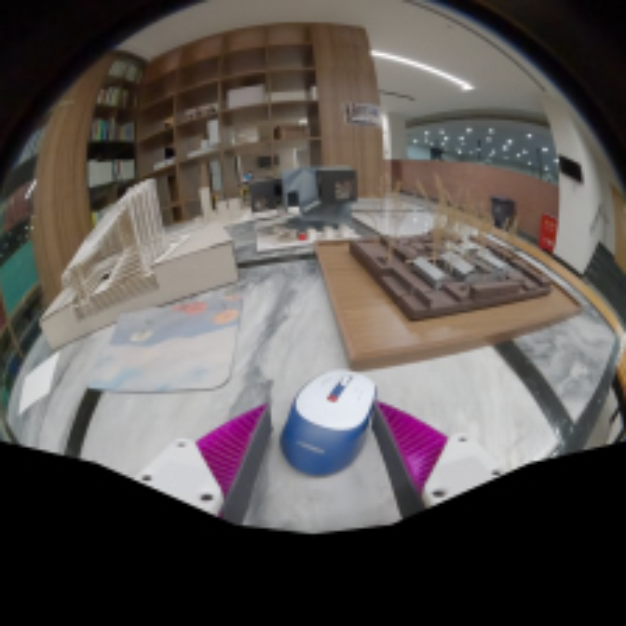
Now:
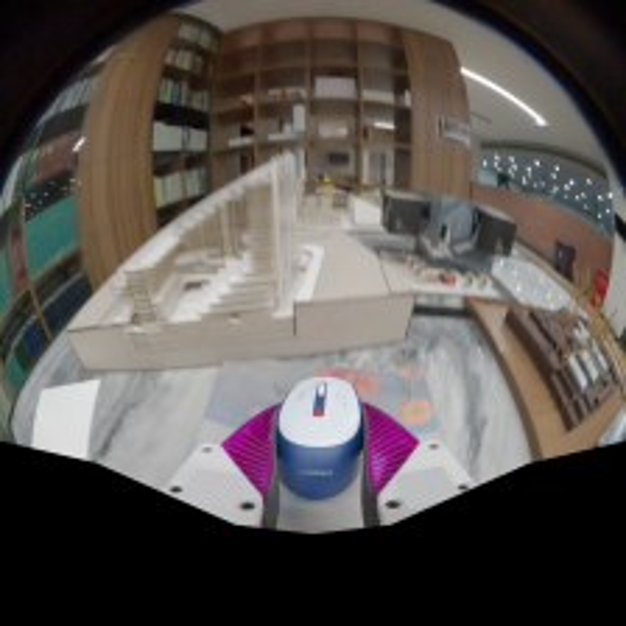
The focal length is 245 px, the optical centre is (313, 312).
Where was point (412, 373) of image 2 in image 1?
[233, 297]
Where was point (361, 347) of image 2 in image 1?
[206, 290]
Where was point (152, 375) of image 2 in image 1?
[87, 337]
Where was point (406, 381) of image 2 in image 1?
[228, 302]
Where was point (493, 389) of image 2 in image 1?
[307, 297]
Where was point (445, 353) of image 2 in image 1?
[271, 282]
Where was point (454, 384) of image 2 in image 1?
[267, 298]
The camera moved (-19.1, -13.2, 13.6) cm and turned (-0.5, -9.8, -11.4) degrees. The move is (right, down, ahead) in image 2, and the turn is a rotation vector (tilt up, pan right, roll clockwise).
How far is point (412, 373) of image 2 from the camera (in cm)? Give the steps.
In image 1: (233, 297)
Lens distortion: too large to triangulate
Estimated depth ≈ 30.2 cm
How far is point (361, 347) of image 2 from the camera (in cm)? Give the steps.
In image 1: (206, 290)
Lens distortion: too large to triangulate
Estimated depth ≈ 34.8 cm
